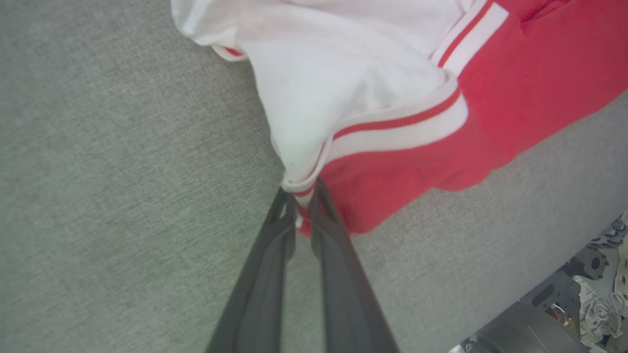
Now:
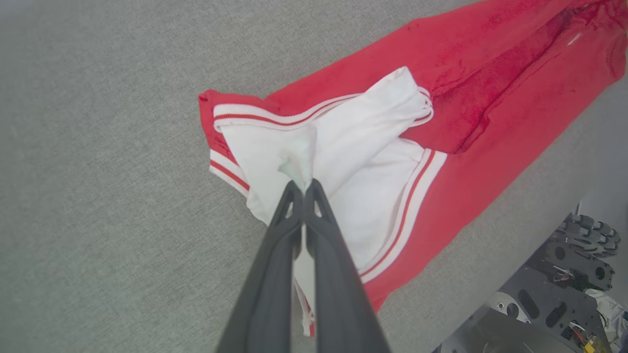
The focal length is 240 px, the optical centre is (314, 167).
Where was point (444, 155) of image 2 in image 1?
moved
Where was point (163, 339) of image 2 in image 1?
[139, 325]
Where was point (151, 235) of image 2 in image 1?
[120, 174]
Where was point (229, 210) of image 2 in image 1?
[250, 149]
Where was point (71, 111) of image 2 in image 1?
out of view
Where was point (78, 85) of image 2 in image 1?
out of view
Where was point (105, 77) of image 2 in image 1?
out of view
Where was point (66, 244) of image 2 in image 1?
out of view
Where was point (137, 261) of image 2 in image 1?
[97, 213]
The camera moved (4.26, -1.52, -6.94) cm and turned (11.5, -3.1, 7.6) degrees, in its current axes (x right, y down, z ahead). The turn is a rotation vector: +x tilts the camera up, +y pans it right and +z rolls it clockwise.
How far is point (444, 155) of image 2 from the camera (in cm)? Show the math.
In image 1: it moved, so can't triangulate
Estimated depth: about 20.6 cm
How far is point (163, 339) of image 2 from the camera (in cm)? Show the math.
In image 1: (139, 325)
Lens distortion: too large to triangulate
Estimated depth: about 16.9 cm
